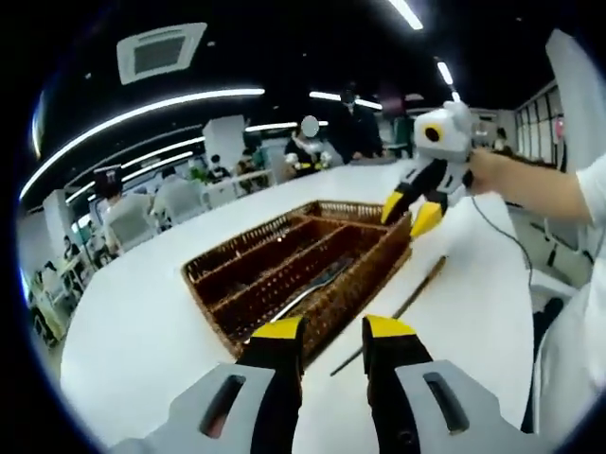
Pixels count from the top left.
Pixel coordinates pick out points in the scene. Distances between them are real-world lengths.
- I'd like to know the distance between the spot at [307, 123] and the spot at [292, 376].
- 1.6 meters
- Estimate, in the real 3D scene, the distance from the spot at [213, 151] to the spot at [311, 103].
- 2.4 meters
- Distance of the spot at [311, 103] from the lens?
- 3.7 meters
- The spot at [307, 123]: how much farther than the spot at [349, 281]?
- 1.2 meters
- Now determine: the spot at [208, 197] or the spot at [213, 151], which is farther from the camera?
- the spot at [213, 151]
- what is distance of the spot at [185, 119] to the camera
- 2.8 meters
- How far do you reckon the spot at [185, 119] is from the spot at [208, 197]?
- 2.4 meters
